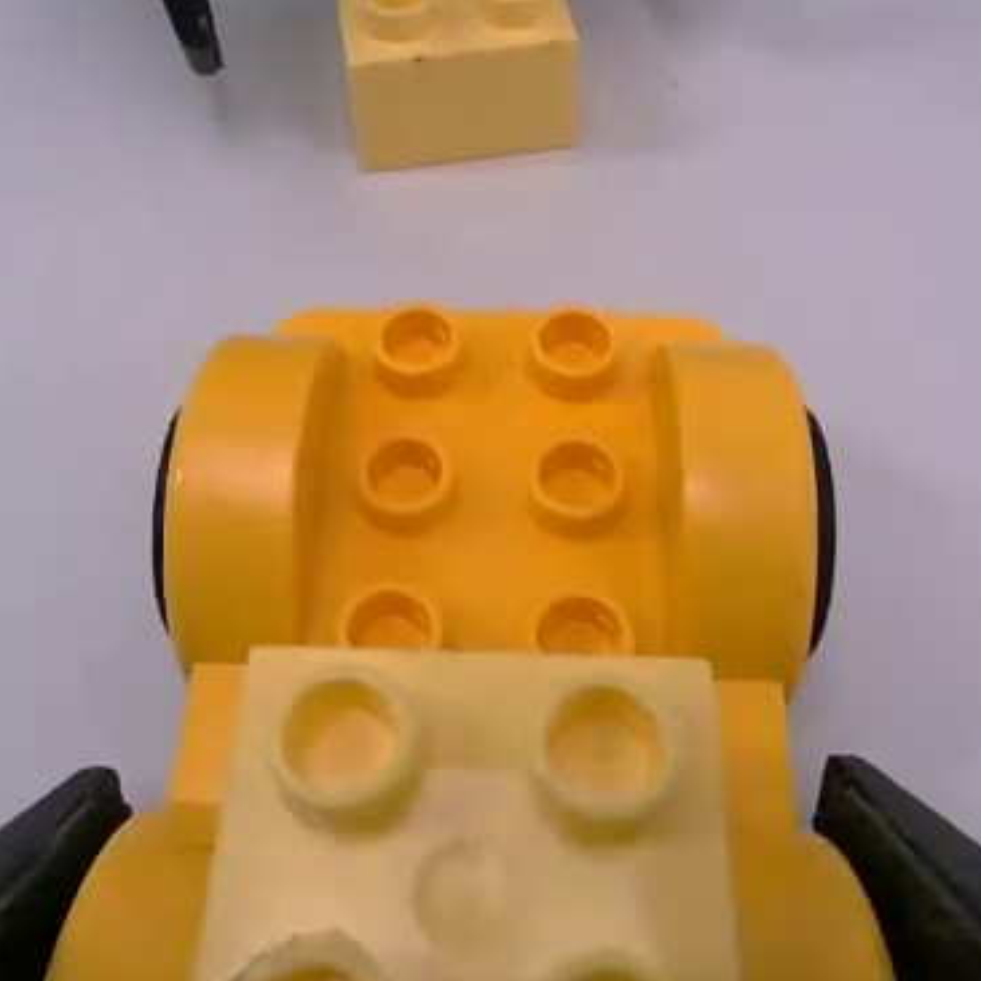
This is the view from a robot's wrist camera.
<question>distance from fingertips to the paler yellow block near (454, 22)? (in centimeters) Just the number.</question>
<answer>10.4</answer>
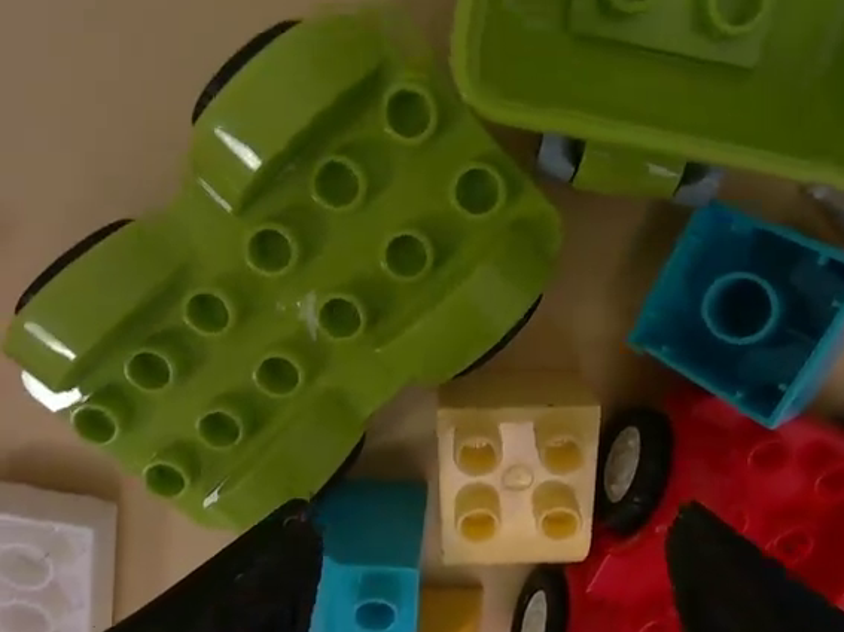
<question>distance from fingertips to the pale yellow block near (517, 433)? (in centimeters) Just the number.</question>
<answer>2.5</answer>
